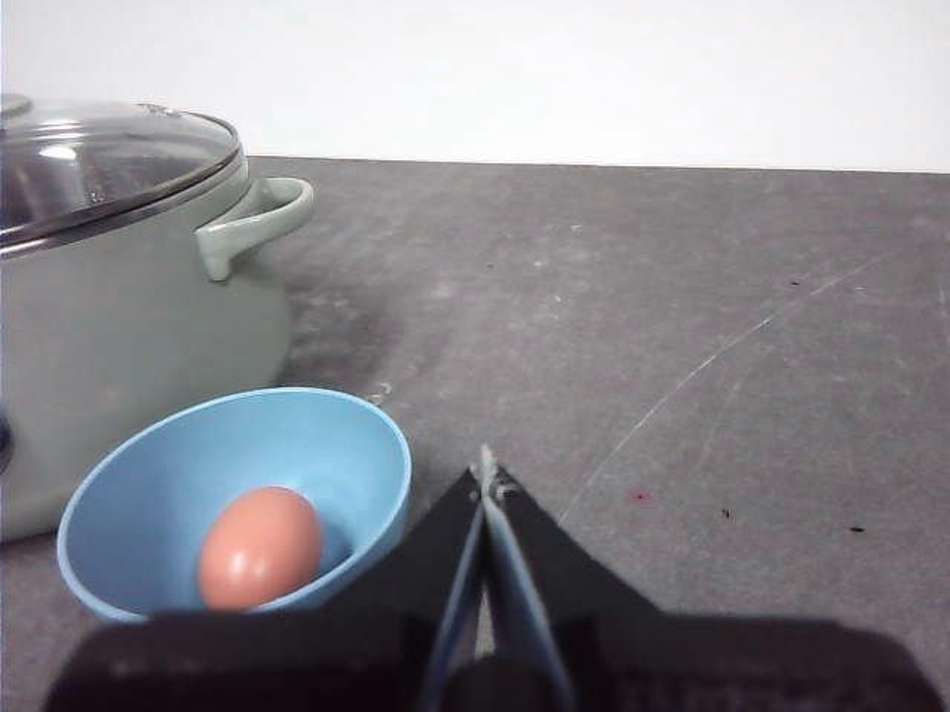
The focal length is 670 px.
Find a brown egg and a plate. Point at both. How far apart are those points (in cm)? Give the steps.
Brown egg: at (263, 548), depth ~ 24.1 cm
Plate: at (358, 447), depth ~ 28.5 cm
Difference across the image ~ 3.9 cm
Depth difference = 28.5 - 24.1 = 4.4 cm
Total distance = sqrt(difference across the image**2 + depth difference**2) = sqrt(3.9**2 + 4.4**2) = 5.9 cm
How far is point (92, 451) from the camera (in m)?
0.27
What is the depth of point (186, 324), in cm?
28.6
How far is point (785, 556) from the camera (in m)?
0.27
